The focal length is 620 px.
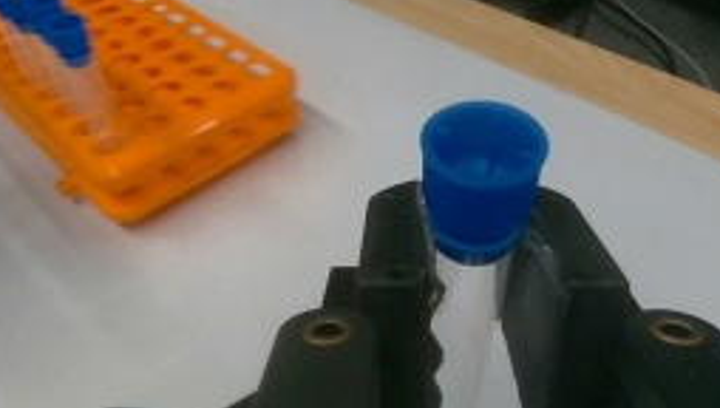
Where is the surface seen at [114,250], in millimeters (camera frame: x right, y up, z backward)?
(-126, -24, -327)

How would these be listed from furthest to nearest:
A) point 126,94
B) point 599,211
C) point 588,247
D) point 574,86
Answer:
point 574,86, point 126,94, point 599,211, point 588,247

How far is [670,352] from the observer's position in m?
0.063

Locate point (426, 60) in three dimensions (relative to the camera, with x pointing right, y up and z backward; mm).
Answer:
(48, 102, -435)

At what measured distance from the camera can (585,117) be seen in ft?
1.242

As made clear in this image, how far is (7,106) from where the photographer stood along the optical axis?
39.1 centimetres

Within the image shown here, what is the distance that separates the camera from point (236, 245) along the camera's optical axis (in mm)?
324

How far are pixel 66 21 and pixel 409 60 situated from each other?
23.3cm

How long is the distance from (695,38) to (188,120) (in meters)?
1.644

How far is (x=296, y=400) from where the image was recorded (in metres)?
0.059

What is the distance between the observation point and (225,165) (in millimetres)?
348

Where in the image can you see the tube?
(480, 182)

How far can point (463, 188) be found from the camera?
67 mm

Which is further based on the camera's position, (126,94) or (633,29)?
(633,29)

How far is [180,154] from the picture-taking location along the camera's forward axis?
31.9 cm

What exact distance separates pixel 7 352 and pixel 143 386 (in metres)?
0.069

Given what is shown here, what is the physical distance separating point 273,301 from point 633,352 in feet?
0.802

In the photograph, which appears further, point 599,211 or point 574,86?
point 574,86
